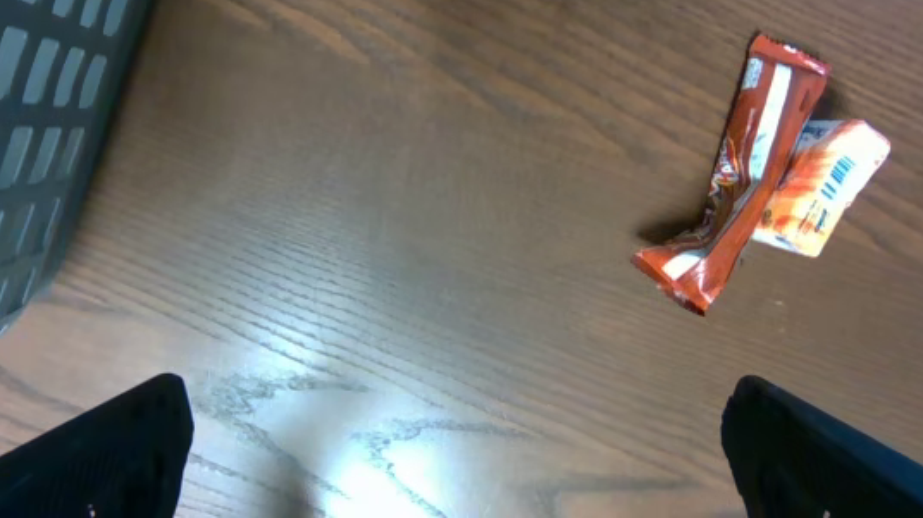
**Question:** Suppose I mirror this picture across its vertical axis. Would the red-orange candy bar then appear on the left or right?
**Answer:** Left.

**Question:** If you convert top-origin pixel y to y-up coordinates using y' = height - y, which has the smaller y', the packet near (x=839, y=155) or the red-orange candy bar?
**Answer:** The red-orange candy bar.

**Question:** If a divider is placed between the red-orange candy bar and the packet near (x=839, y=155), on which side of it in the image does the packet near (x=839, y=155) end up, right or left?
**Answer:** Right.

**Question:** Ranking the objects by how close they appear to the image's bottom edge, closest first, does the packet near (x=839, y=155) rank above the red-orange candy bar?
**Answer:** No.

